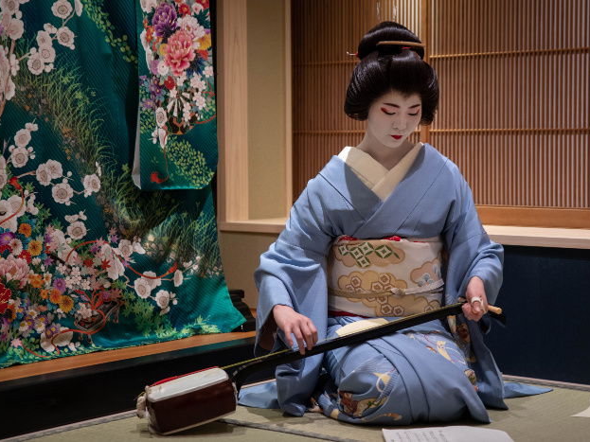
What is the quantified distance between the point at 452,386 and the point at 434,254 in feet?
1.59

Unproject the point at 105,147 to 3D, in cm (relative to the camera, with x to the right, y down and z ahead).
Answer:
(-86, -33, 389)

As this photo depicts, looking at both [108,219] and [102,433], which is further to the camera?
[108,219]

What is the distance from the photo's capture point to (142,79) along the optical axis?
396 centimetres

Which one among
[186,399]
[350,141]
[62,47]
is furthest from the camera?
[350,141]

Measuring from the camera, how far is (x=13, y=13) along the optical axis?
3.53m

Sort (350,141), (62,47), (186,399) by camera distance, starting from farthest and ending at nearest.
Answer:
(350,141) → (62,47) → (186,399)

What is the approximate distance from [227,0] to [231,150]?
0.83 meters

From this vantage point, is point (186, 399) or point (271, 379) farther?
point (271, 379)

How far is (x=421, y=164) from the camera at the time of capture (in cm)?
293

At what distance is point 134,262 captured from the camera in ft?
13.1

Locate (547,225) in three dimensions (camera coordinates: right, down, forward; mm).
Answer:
(1311, 25, 4467)

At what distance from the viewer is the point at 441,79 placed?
15.6ft

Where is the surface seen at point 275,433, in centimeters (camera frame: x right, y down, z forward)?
(-6, 65, 264)

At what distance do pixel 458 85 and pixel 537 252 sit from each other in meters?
1.36

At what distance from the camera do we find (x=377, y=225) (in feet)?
9.35

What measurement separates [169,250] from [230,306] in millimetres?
424

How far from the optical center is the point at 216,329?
13.7 feet

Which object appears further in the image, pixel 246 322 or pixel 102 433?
pixel 246 322

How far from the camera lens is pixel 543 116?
4.49m

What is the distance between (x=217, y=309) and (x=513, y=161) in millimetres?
1758

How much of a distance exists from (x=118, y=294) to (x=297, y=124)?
1.92 m

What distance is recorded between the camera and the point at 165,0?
13.3ft
